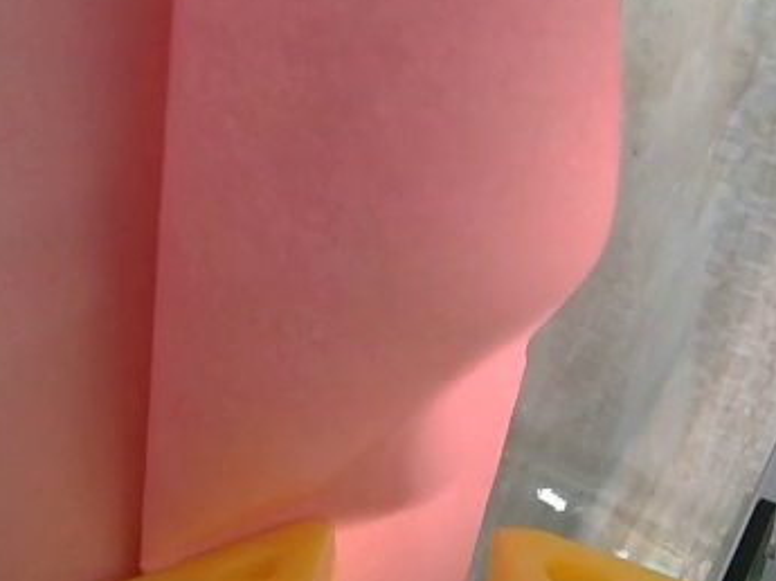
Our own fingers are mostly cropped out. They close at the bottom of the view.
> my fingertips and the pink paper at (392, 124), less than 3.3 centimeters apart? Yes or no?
No.
